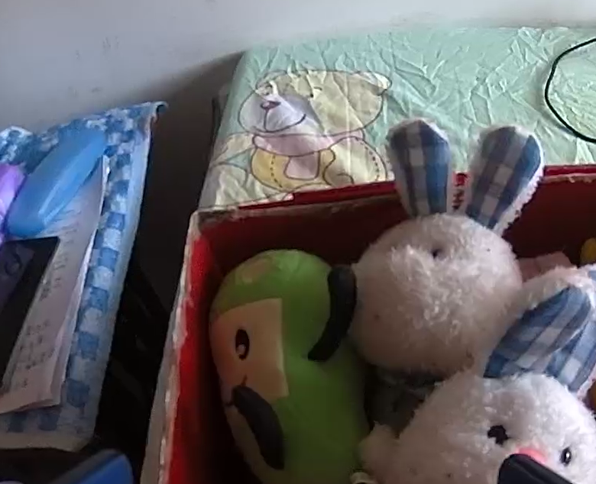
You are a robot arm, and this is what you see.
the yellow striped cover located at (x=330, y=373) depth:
No yellow striped cover in view
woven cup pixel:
Woven cup not found
